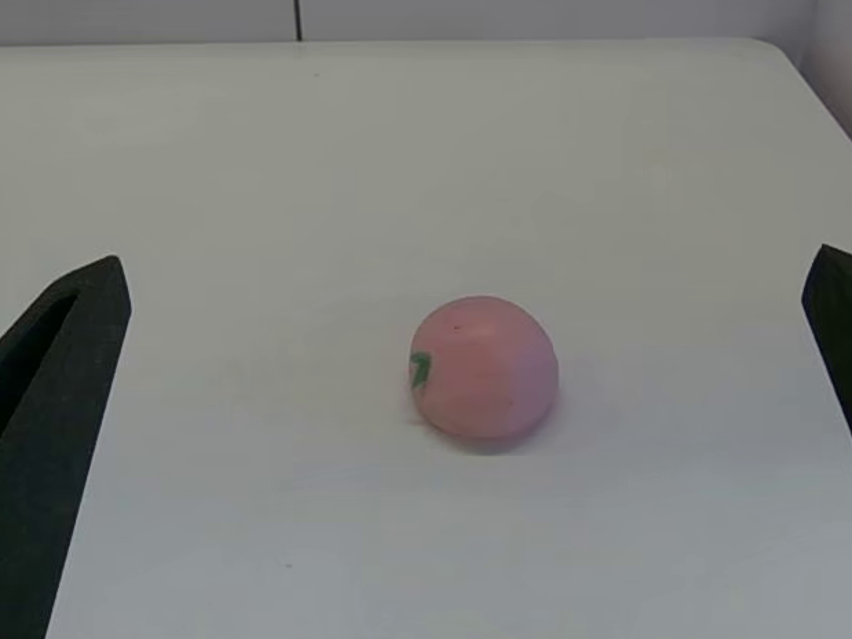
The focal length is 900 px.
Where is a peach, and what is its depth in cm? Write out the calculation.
Location: (485, 368)
Edges: (484, 296), (484, 449)
Size in the image = 449 - 296 = 153 px
Physical size ≈ 7.0 cm
Depth = focal length * physical size / size in the image = 900 * 7.0 / 153 = 41.2 cm
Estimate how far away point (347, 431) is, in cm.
42.0
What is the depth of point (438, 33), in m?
0.712
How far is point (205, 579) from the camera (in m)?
0.365
